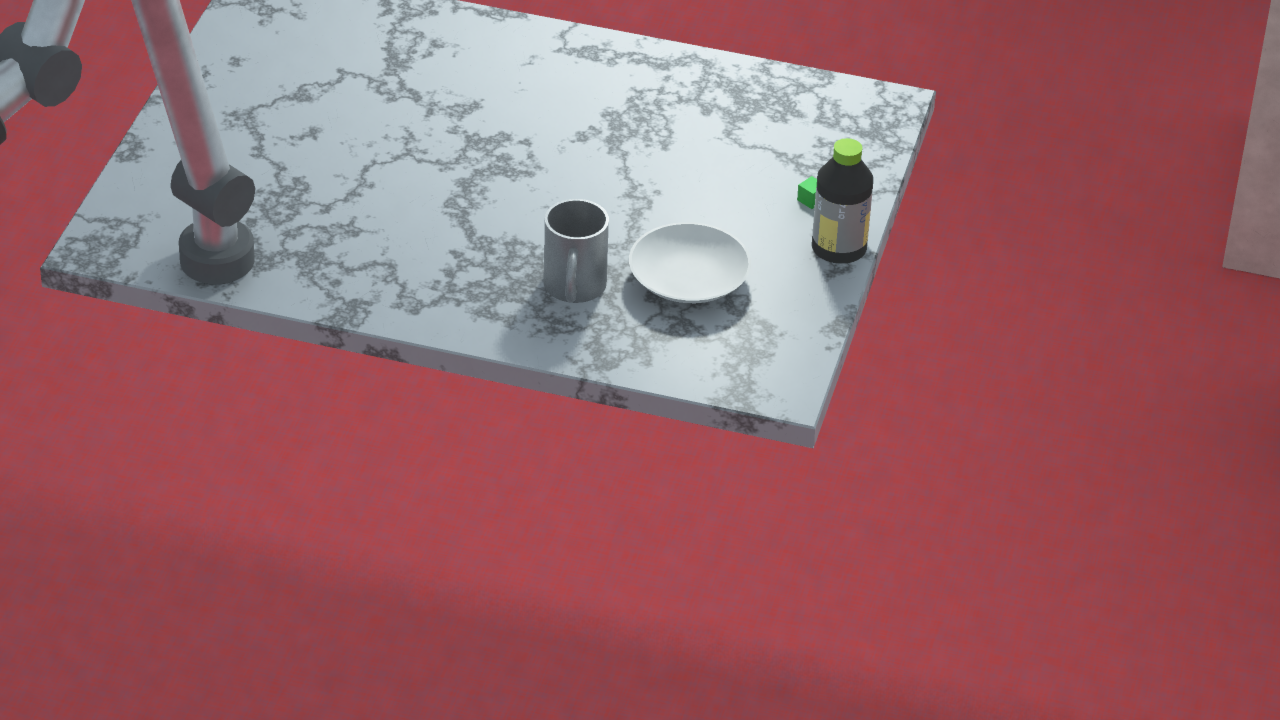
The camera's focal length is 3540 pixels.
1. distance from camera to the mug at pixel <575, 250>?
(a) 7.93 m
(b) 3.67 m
(b) 3.67 m
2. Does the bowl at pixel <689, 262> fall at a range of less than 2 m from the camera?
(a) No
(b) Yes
(a) No
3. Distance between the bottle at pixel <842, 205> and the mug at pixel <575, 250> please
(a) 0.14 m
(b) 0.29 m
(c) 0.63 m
(b) 0.29 m
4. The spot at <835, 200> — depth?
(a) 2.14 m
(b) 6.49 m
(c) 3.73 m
(c) 3.73 m
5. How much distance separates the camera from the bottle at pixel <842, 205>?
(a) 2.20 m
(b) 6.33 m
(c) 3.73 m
(c) 3.73 m
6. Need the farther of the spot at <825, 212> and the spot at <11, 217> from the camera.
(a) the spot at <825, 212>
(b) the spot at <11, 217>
(b) the spot at <11, 217>
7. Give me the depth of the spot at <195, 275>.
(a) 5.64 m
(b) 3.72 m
(b) 3.72 m
